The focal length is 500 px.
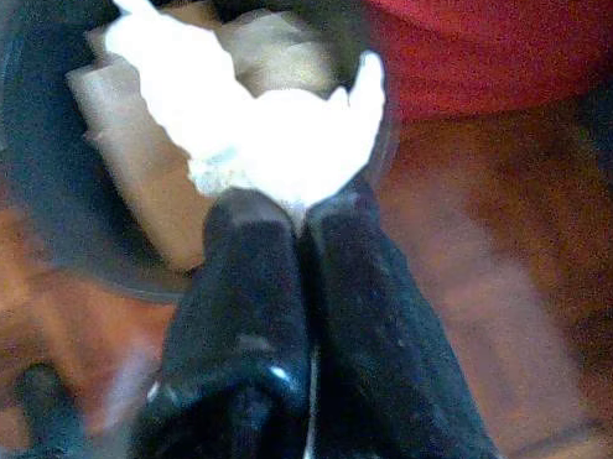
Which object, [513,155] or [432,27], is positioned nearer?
[432,27]

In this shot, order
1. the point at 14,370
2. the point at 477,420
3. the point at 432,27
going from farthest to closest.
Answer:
1. the point at 14,370
2. the point at 432,27
3. the point at 477,420

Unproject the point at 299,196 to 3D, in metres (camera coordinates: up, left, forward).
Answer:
(0.005, 0.001, 0.079)

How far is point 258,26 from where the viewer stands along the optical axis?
1.562 feet

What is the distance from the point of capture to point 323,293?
0.065 meters

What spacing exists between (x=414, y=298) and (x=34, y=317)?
70.0 centimetres

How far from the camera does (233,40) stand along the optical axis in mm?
485

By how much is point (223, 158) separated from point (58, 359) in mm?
659

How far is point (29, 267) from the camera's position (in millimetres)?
646

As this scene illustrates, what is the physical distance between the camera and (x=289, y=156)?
0.082 meters

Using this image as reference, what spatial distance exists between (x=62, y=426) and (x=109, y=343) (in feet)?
0.381

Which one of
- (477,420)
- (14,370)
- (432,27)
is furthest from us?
(14,370)

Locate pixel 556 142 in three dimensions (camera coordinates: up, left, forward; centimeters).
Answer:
(13.4, -38.6, 79.4)

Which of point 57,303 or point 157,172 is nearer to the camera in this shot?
point 157,172

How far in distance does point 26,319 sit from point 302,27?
51.1cm

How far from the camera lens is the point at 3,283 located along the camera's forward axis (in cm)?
64.6

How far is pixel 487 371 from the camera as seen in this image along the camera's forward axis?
69.9 cm

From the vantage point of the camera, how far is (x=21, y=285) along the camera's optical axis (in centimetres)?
64.5

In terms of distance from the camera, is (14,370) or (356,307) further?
(14,370)

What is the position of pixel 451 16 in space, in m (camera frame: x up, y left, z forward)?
(0.167, -0.113, 0.400)

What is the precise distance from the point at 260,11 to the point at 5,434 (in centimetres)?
61.2

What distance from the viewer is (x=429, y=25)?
408mm

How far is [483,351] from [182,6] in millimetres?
573
